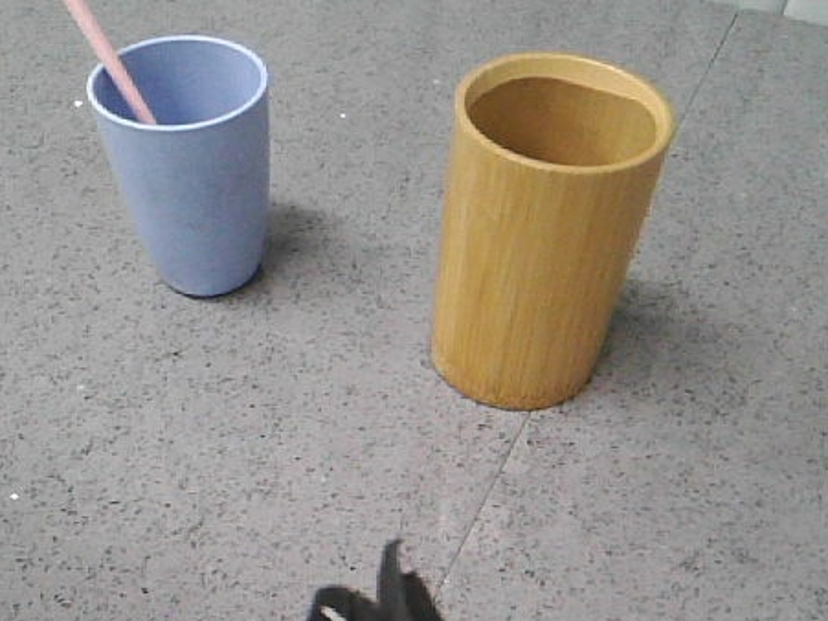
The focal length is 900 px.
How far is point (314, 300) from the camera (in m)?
0.463
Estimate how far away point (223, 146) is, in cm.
38.8
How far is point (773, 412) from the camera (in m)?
0.416
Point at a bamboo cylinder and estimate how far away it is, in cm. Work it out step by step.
Pixel: (559, 136)
Edge pixels: (469, 396), (583, 58)
Apparent span = √((583 - 469)² + (396 - 58)²) = 357 px
Physical span ≈ 14.8 cm
Depth = focal length · physical span / apparent span = 900 · 14.8 / 357 = 37.3 cm
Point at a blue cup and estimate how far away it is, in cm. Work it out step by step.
Pixel: (191, 173)
Edge pixels: (163, 37), (241, 286)
Apparent span = √((241 - 163)² + (286 - 37)²) = 261 px
Physical span ≈ 12.0 cm
Depth = focal length · physical span / apparent span = 900 · 12.0 / 261 = 41.4 cm
